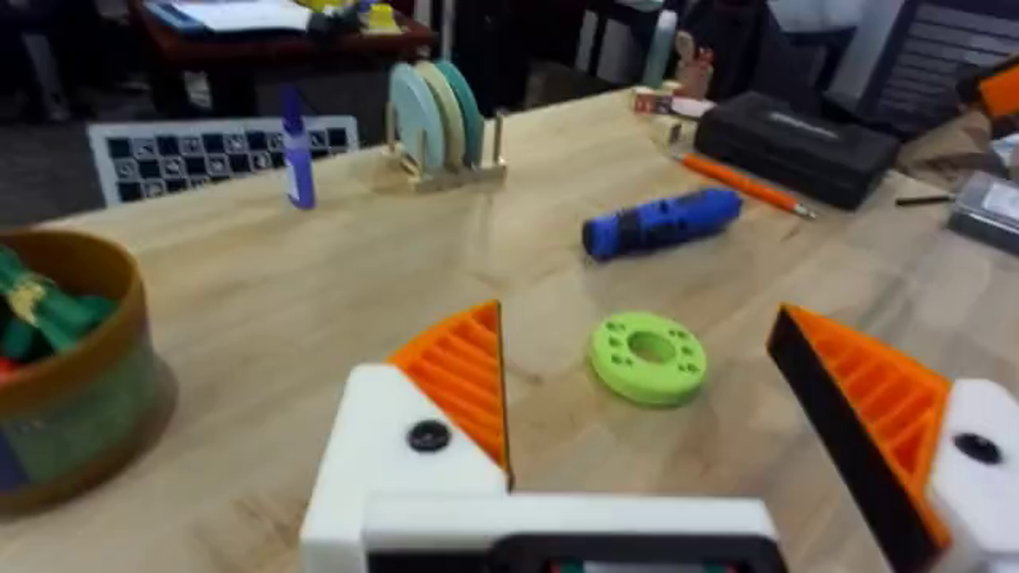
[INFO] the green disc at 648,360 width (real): 0.09m
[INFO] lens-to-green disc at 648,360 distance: 0.47m
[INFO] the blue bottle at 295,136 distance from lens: 0.55m
